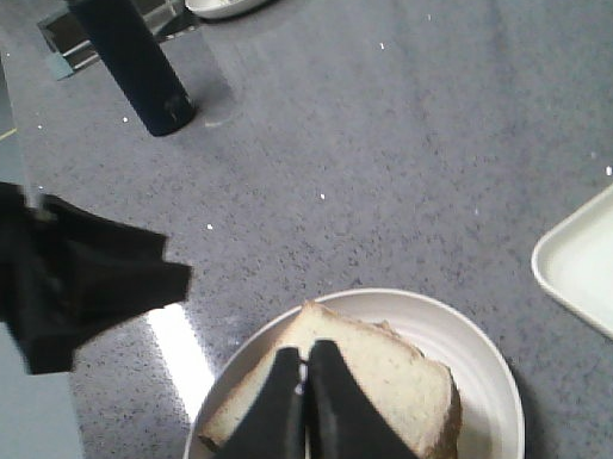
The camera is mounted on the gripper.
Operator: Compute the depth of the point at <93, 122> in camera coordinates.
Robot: 0.886 m
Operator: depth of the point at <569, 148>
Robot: 0.470 m
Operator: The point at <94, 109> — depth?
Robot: 0.928 m
